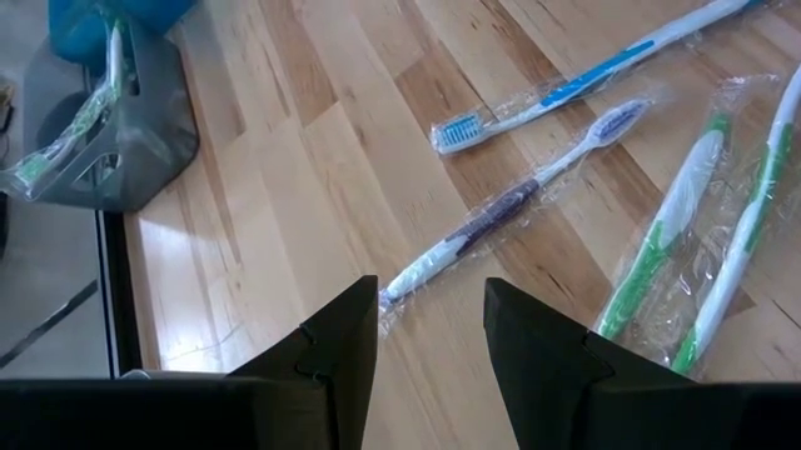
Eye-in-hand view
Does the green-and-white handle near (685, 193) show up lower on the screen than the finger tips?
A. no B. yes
A.
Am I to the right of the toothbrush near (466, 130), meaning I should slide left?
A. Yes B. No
B.
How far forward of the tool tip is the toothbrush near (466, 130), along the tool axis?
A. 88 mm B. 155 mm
B.
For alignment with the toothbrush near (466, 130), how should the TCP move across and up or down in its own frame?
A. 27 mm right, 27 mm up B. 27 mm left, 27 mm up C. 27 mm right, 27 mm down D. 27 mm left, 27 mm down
A.
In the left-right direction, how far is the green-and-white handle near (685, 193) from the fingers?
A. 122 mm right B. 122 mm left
A.
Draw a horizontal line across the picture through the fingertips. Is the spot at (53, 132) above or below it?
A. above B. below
A.
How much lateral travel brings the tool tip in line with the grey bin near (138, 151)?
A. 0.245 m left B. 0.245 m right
A.
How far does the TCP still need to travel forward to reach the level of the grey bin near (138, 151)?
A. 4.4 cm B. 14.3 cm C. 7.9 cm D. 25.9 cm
D.
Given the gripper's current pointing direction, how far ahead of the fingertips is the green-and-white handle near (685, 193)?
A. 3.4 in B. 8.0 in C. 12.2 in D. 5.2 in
A.
